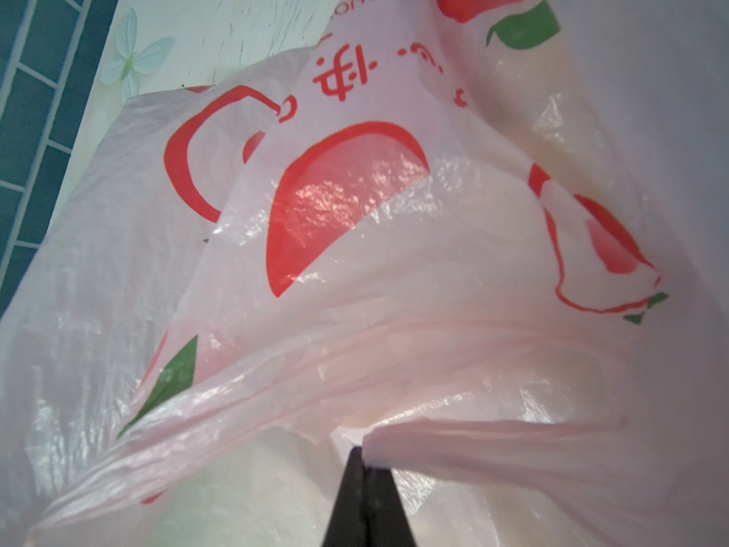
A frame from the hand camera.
Please tell me the depth of the spot at (297, 235) as seen from the camera. Measure in cm. Around 11.9 cm.
What's the camera's distance to the spot at (355, 161)? Measure in cm. About 11.4 cm.
How far back from the lens is the spot at (480, 496)? Measure in cm. Estimated at 14.5 cm.
How far away does the spot at (382, 147) sit from the point where this was shot? Measure in cm. The depth is 11.1 cm.
The spot at (359, 37) is how far from the camera? Measure in cm. Somewhere near 11.5 cm.
I want to know how far the spot at (722, 250) is from the camera. Measure in cm. 14.1 cm, roughly.
